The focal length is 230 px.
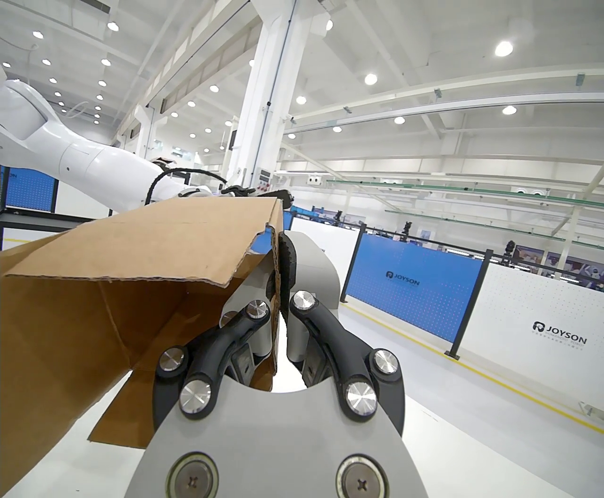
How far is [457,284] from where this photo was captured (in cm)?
235.8

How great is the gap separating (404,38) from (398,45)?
0.417 feet

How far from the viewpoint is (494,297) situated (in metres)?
2.119

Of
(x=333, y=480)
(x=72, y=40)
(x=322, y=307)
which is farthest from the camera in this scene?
(x=72, y=40)

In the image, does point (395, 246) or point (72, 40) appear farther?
point (72, 40)

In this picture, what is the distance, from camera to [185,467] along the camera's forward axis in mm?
46

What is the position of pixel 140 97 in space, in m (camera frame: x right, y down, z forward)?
(-3.480, -3.517, 5.314)

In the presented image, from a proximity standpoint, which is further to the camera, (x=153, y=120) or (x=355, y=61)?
(x=153, y=120)

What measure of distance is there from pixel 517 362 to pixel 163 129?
760.1 cm

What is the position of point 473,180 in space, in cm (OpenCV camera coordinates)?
(365.0, -122.9, 414.5)

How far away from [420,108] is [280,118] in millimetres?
2281

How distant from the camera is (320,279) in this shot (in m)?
0.101

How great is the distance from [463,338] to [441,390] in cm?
92.5

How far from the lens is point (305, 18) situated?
2.381 meters

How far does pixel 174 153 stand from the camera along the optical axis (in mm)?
5660

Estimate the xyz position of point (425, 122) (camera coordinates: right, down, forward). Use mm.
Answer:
(2535, -2209, 3913)

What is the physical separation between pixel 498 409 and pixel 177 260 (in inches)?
99.49

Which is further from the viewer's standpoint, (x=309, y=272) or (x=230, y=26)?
(x=230, y=26)

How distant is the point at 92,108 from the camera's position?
576.0 centimetres

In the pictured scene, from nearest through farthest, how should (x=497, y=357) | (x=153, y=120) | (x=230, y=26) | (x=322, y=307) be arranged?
(x=322, y=307) → (x=497, y=357) → (x=230, y=26) → (x=153, y=120)

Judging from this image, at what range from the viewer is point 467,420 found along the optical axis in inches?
53.85

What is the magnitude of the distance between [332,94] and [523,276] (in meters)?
4.050

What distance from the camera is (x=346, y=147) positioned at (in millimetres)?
5544
